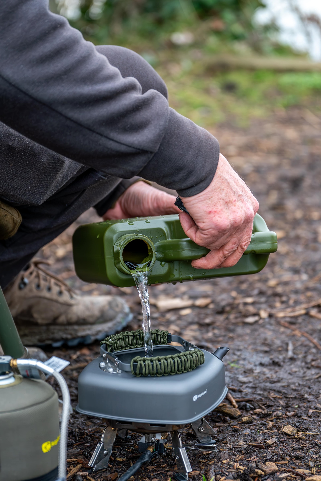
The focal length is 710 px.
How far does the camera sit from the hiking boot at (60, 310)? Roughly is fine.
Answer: 38 in
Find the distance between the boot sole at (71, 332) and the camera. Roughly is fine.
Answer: 38 in
